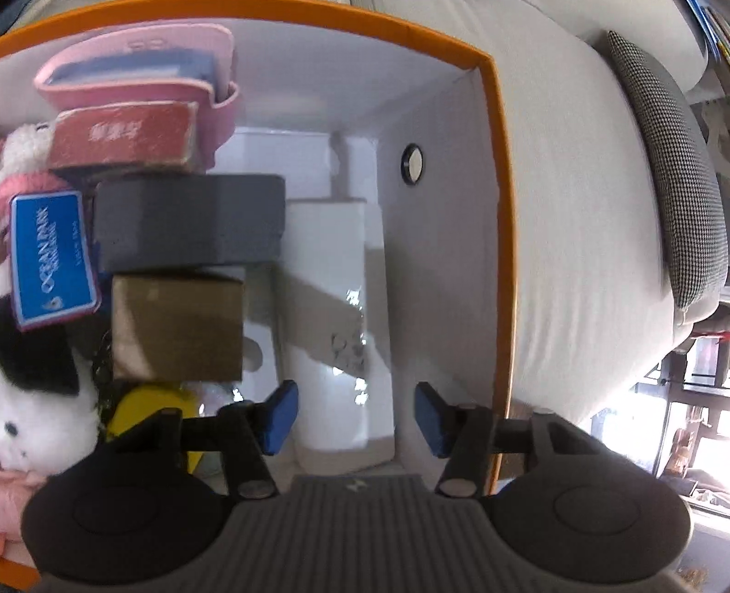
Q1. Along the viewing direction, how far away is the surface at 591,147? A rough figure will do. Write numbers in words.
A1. thirty-six centimetres

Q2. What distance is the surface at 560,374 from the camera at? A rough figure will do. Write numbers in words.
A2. thirty-three centimetres

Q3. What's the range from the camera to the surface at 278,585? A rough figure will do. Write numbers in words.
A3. three centimetres

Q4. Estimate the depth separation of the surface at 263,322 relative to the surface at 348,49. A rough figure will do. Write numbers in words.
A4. nine centimetres

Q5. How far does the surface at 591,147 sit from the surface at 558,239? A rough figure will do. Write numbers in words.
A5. eighteen centimetres

